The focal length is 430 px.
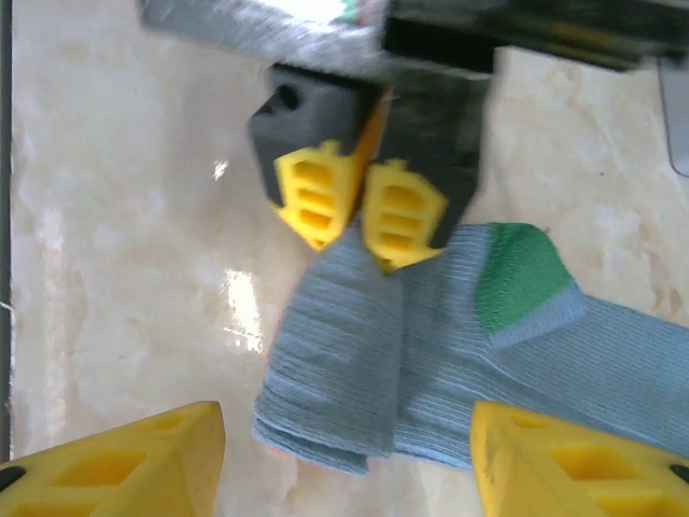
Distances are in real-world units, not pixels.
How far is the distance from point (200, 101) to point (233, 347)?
0.321 ft

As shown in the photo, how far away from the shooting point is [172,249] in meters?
0.151

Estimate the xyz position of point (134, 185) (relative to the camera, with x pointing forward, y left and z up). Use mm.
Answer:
(153, 76, 28)

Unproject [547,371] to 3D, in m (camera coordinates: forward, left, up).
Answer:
(0.169, -0.082, -0.043)

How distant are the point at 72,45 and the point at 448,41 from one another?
0.513 feet

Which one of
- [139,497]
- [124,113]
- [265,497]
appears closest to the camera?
[139,497]

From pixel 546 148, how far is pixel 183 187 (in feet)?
0.567

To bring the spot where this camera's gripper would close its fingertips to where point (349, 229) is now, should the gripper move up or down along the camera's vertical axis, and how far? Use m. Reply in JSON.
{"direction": "up", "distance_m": 0.046}

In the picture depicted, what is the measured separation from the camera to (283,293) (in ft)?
0.514

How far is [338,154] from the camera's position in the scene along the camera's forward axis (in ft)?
0.316

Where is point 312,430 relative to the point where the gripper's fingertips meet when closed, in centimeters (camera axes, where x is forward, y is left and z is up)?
(2.4, 1.0, -1.1)

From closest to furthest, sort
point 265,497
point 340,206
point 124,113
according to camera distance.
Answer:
point 340,206, point 265,497, point 124,113

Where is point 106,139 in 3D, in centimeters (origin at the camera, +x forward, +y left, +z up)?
(15.5, 8.8, 4.6)

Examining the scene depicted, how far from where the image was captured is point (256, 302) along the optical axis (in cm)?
15.3

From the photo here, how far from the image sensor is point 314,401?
0.121 m

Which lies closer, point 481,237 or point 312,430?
point 312,430

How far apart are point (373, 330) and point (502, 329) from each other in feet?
0.202

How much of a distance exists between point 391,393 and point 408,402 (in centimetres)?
2.1

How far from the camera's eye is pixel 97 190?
0.149 metres

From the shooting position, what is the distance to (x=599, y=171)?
0.217 meters

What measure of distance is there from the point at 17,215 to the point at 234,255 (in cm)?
7.2

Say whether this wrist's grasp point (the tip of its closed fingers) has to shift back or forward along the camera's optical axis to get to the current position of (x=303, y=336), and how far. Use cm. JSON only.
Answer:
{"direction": "forward", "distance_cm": 3.6}

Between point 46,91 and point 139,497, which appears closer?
point 139,497

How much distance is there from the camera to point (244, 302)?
0.499ft

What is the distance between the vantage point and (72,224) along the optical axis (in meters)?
0.144

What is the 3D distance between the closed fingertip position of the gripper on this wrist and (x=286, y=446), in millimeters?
34

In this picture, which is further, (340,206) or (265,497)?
(265,497)
